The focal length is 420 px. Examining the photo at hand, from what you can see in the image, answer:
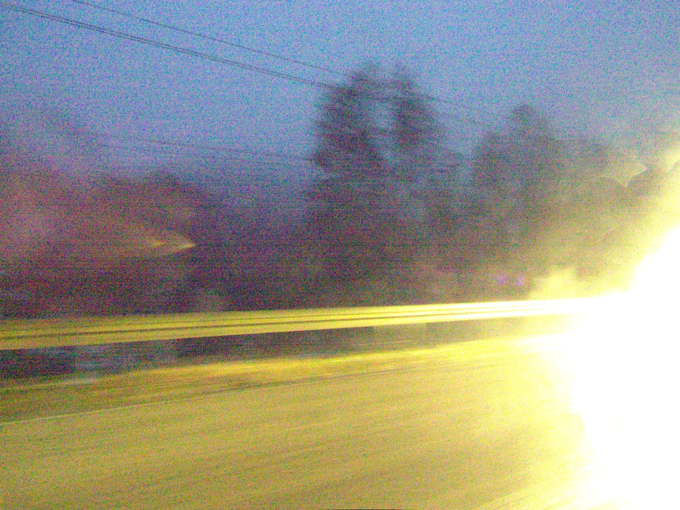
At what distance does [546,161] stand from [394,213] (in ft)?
49.1

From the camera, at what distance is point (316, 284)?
27284 millimetres

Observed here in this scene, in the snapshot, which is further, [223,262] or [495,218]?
[495,218]

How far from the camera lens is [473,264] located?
32.9 meters

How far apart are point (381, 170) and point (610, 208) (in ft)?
76.1

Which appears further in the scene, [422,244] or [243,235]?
[243,235]

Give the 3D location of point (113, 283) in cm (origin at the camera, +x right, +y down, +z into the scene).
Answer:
(-1257, 153, 2427)

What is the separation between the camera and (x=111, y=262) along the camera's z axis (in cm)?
2247

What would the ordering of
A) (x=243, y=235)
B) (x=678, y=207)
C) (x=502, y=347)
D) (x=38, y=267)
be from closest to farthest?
(x=502, y=347), (x=38, y=267), (x=678, y=207), (x=243, y=235)

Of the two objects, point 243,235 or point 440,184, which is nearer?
point 440,184

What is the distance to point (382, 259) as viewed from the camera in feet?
92.9

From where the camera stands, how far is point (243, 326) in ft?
19.0

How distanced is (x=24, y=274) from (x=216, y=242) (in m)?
7.83

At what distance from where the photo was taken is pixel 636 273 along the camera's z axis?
34.9 feet

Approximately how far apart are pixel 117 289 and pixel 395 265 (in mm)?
15361

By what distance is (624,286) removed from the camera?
1087 centimetres

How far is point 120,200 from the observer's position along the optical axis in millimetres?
68361

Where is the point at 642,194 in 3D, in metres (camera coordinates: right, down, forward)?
(25.88, -4.95, 34.05)

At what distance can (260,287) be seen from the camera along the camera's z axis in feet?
202

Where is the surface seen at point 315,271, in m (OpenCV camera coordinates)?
(-1.67, 1.11, 28.72)

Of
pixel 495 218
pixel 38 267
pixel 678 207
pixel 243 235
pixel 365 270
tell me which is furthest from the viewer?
pixel 243 235

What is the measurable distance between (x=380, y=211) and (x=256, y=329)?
898 inches

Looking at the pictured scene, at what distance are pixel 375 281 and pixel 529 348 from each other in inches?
796
